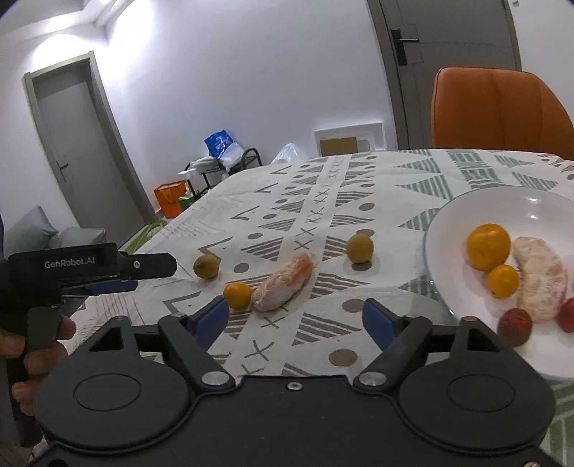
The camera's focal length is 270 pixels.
The peeled segment at (283, 282): less than 400 mm from camera? Yep
what's the real distance the plate at (441, 230) to the tabletop at (359, 169) 250 mm
Tell me the distance from the viewpoint to the spot at pixel (517, 152). 341 mm
